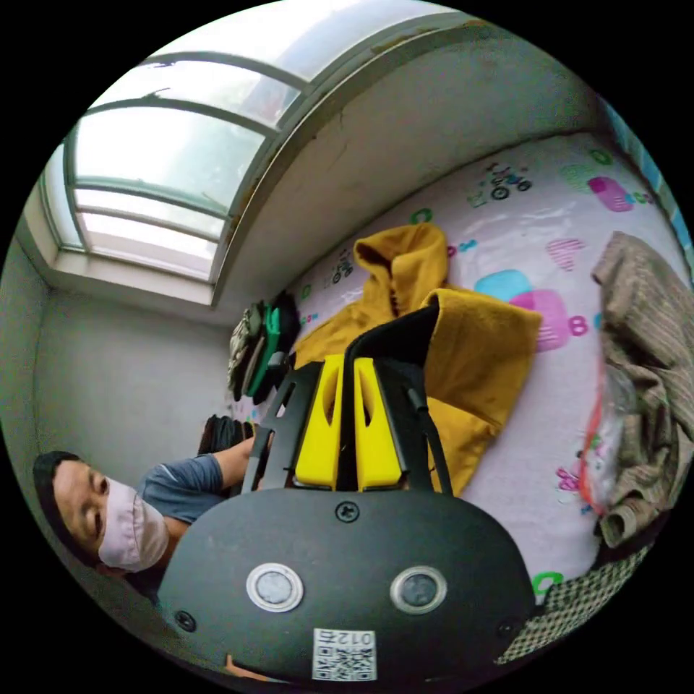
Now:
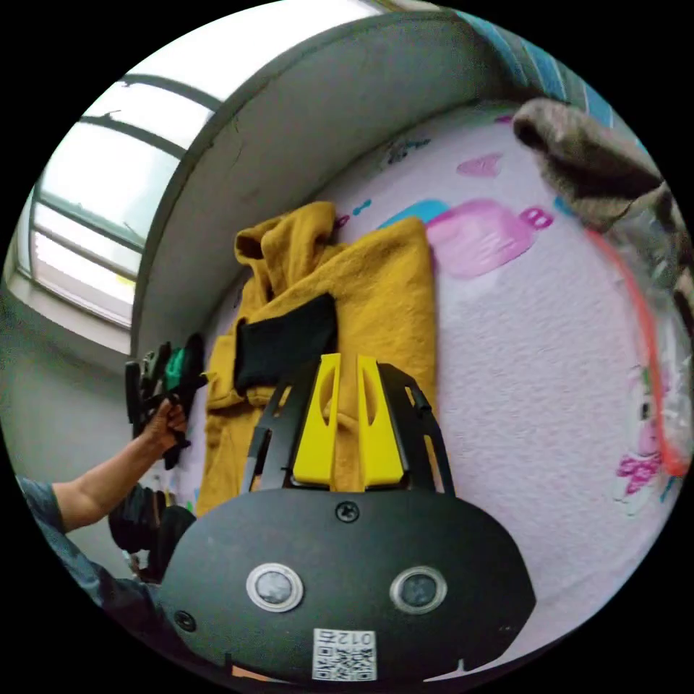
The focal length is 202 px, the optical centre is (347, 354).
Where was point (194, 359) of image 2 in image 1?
[292, 321]
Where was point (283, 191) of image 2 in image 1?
[386, 186]
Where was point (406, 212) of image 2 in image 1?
[502, 274]
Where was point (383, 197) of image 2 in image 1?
[485, 244]
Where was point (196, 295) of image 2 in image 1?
[288, 261]
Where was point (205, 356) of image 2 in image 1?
[299, 316]
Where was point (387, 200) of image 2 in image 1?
[489, 251]
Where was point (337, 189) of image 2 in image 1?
[441, 201]
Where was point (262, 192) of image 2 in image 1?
[366, 185]
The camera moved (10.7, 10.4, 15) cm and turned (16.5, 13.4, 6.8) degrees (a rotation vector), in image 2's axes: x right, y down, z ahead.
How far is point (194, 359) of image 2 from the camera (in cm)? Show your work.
In image 1: (292, 321)
Lens distortion: too large to triangulate
Estimated depth ≈ 57.7 cm
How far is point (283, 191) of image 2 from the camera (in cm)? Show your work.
In image 1: (386, 186)
Lens distortion: too large to triangulate
Estimated depth ≈ 41.5 cm
